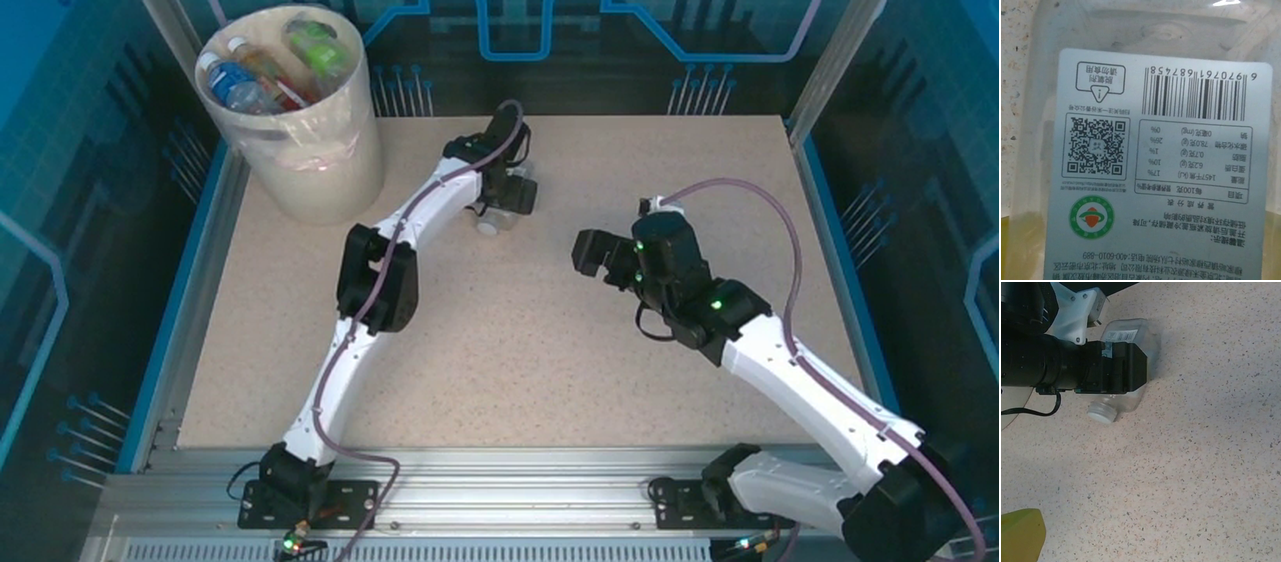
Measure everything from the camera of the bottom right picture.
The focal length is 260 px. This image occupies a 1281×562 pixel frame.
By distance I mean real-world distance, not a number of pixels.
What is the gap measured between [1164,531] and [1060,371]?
0.21 meters

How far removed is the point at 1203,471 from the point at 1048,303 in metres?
0.24

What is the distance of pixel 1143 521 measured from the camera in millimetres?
317

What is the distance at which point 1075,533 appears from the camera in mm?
361

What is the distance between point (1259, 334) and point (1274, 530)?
25.1 centimetres

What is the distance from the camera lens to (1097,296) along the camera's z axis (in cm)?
32.2

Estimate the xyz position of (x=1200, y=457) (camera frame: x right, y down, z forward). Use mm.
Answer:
(74, 44, 312)

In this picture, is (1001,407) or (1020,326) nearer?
(1020,326)

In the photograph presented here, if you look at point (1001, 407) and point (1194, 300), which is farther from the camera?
point (1001, 407)

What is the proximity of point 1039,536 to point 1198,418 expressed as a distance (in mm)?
269

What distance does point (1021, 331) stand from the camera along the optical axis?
24.2cm

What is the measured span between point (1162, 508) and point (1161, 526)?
0.02 m

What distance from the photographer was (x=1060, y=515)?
1.268 feet

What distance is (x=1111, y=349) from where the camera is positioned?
1.047ft

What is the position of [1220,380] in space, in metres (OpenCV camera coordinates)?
(0.107, -0.057, 0.341)

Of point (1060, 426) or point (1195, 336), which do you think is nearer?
point (1195, 336)

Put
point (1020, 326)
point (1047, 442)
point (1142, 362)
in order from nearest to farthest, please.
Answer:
point (1020, 326) < point (1142, 362) < point (1047, 442)

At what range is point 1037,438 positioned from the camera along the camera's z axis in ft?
1.59

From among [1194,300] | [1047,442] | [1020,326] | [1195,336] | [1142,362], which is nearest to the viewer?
[1020,326]

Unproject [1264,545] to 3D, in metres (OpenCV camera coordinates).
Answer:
(0.122, 0.123, 0.241)

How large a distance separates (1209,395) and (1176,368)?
74 mm

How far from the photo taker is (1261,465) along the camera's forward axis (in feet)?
0.89

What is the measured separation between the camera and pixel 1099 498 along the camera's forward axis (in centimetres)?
36.4
